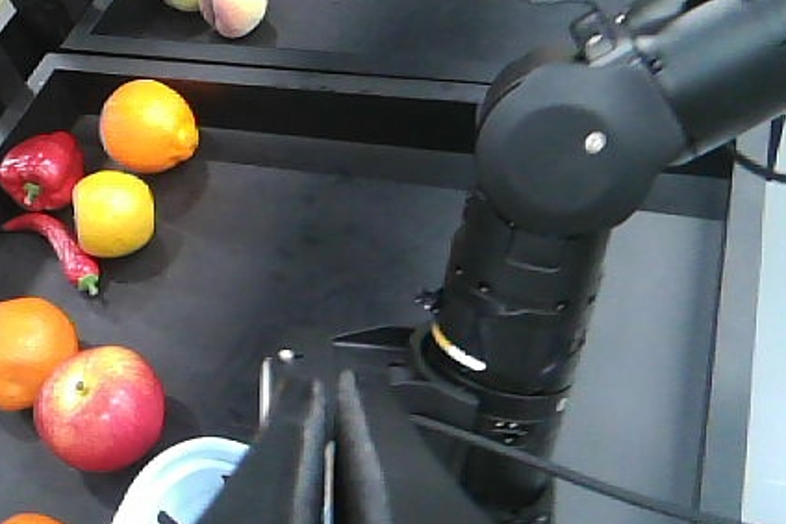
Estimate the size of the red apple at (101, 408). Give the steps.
Physical size: about 9.5 cm
Edge pixels: (59, 366), (145, 453)
Size in pixels = sqrt((145 - 59)^2 + (453 - 366)^2) = 122 px
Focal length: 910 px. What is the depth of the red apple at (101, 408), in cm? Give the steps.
Depth = focal length * physical size / size in pixels = 910 * 9.5 / 122 = 70.9 cm
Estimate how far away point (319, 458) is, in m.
0.09
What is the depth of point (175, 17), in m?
1.11
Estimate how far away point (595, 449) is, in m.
0.67
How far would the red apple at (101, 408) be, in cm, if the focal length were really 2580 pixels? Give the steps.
Depth = focal length * physical size / size in pixels = 2580 * 9.5 / 122 = 200.9 cm
